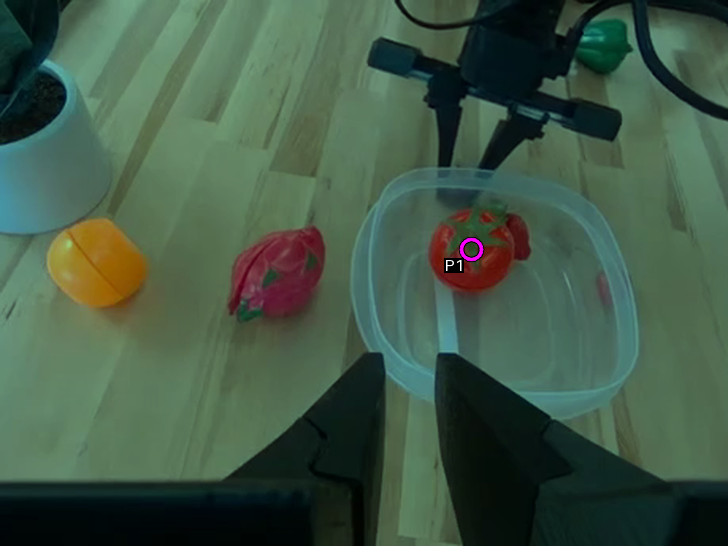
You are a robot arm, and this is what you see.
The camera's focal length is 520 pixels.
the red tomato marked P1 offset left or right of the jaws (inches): 2.1 to the right
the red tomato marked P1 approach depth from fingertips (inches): 9.0
